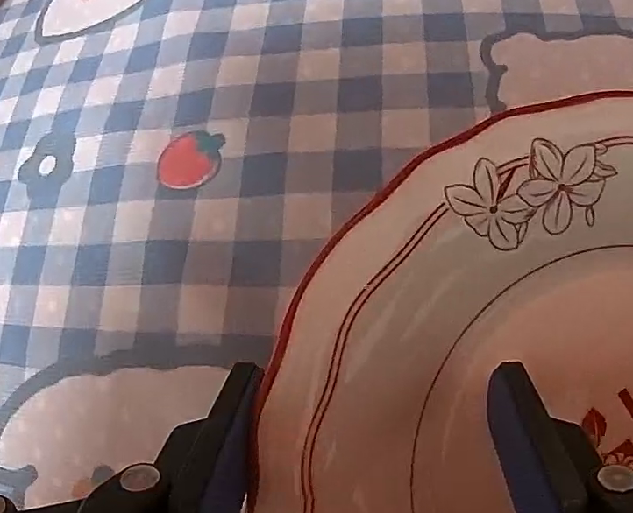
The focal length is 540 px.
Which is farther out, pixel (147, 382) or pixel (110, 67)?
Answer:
Pixel (110, 67)
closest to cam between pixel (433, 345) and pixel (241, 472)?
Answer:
Pixel (241, 472)
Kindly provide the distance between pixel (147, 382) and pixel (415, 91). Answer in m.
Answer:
0.122 m
